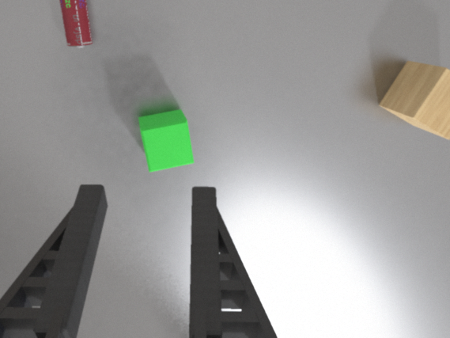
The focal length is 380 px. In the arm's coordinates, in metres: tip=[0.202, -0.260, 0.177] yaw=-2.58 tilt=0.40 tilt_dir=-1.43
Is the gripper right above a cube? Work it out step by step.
Cube: at (166, 140)
Going straight down, the gripper lands at: (133, 79)
Error right in the image ≈ 0.018 m
Error up in the image ≈ -0.031 m
Image right, in the arm's axes = (cos(yaw), sin(yaw)) = (cos(-2.58), sin(-2.58)) = (-0.846, -0.533)
Image up, in the arm's axes = (-sin(yaw), cos(yaw)) = (0.533, -0.846)
Move = error right * image right + error up * image up = 0.018 * (-0.846, -0.533) + (-0.031) * (0.533, -0.846) = (-0.032, 0.017) m
New position = tip + move = (0.202, -0.260) + (-0.032, 0.017) = (0.170, -0.243) m
Distance to move = sqrt((-0.032)^2 + 0.017^2) = 0.036 m
Lined up (within 0.02 m)? 0.036 >= 0.02, so no
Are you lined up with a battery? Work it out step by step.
Battery: at (73, 1)
Going straight down, the gripper lands at: (133, 79)
Error right in the image ≈ -0.031 m
Error up in the image ≈ 0.044 m
Image right, in the arm's axes = (cos(yaw), sin(yaw)) = (cos(-2.58), sin(-2.58)) = (-0.846, -0.533)
Image up, in the arm's axes = (-sin(yaw), cos(yaw)) = (0.533, -0.846)
Move = error right * image right + error up * image up = -0.031 * (-0.846, -0.533) + 0.044 * (0.533, -0.846) = (0.050, -0.021) m
New position = tip + move = (0.202, -0.260) + (0.050, -0.021) = (0.252, -0.281) m
Distance to move = sqrt(0.050^2 + (-0.021)^2) = 0.054 m
Lined up (within 0.02 m)? 0.054 >= 0.02, so no
